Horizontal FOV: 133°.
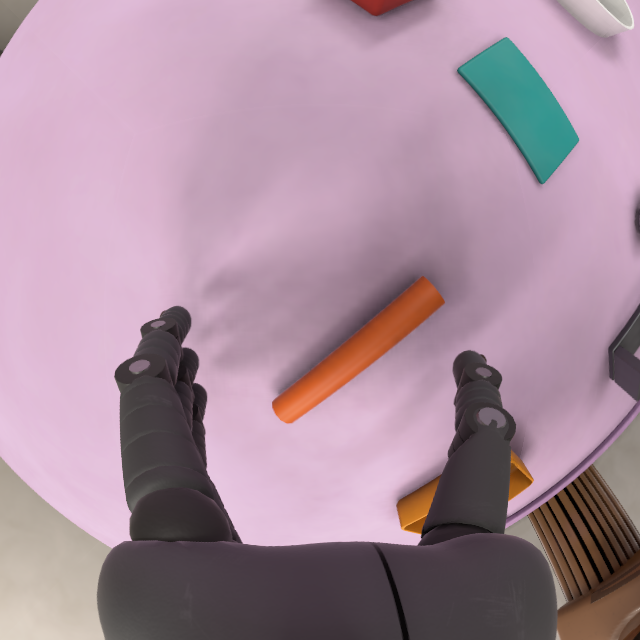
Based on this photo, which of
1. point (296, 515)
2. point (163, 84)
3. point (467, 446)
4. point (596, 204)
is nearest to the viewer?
point (467, 446)

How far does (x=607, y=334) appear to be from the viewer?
16.9 cm

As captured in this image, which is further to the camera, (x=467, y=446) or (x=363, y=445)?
(x=363, y=445)

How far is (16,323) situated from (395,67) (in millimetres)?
385

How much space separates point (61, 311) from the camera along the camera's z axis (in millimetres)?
154

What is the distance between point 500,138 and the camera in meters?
0.12

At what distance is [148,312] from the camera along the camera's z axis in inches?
6.15

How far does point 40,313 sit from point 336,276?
0.26m

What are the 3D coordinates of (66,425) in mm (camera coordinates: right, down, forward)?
(-299, 124, 209)

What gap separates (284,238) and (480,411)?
122 millimetres

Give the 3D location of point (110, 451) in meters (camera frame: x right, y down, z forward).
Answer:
(-0.233, 0.146, 0.219)

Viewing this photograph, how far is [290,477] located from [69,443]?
11.65 inches

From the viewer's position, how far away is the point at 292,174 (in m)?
0.13

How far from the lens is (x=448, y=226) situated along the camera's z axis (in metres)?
0.14

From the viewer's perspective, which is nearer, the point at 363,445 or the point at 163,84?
the point at 163,84

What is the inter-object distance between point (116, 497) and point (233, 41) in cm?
52.0

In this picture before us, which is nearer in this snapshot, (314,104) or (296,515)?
(314,104)

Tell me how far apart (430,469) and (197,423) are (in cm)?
21.6

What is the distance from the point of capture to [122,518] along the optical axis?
30.2 cm

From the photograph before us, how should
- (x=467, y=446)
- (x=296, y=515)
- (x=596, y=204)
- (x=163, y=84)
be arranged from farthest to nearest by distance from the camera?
(x=296, y=515) → (x=596, y=204) → (x=163, y=84) → (x=467, y=446)

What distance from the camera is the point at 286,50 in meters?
0.10

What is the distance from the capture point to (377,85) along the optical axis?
10.7 cm

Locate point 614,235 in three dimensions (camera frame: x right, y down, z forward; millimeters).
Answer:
(256, -73, 131)
